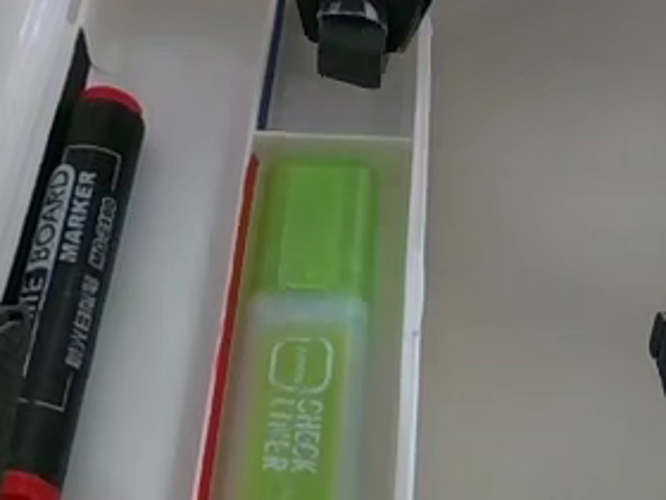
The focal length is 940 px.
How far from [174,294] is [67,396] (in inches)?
1.48

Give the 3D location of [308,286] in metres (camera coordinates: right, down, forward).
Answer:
(-0.005, 0.007, 0.189)

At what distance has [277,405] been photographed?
0.178m

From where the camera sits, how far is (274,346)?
0.184 metres

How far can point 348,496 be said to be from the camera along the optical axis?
0.173 metres

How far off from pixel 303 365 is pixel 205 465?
2.7 centimetres

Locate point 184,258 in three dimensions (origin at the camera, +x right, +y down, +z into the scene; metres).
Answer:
(-0.033, 0.002, 0.209)

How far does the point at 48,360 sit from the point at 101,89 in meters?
0.064

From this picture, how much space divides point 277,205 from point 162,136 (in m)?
0.043

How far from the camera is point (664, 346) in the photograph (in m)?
0.104

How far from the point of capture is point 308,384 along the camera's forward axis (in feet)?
0.589

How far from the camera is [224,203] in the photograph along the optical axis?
0.703ft

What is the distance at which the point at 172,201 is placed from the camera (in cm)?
21.6

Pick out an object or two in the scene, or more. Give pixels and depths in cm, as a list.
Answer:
- red marker [53,336]: 17.7 cm
- green highlighter [286,434]: 17.5 cm

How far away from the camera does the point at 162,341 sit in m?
0.200
